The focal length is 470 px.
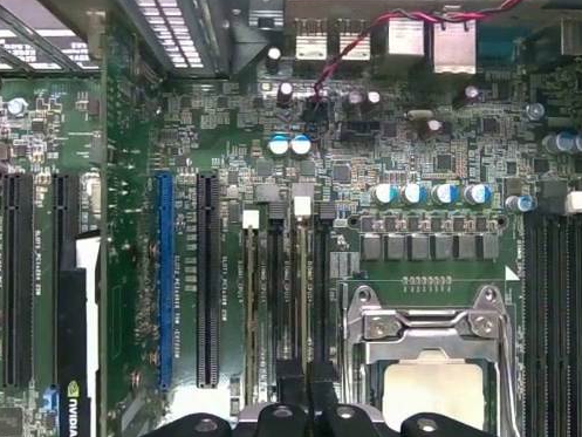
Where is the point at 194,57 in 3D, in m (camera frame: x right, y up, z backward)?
(-0.037, 0.062, -0.176)

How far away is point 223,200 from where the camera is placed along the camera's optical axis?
0.20 meters

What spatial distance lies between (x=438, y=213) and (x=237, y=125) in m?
0.10

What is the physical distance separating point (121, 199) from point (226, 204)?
65 mm

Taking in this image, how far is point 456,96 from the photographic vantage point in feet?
0.67

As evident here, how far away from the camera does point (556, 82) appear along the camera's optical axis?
0.21 meters

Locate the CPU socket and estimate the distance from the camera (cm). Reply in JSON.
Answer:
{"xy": [435, 377], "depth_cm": 20.1}

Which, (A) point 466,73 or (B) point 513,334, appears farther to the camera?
(B) point 513,334

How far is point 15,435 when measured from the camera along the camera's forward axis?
19.7cm

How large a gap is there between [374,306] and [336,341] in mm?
22

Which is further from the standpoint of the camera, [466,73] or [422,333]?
[422,333]

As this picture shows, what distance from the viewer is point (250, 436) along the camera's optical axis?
10.4 cm

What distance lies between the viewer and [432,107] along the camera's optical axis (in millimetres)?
207

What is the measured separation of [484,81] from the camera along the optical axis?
20.8 cm

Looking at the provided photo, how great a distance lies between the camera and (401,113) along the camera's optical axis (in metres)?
0.21

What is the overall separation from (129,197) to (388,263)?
0.11m

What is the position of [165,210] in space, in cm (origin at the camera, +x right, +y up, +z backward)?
(-5.3, 0.4, -19.4)
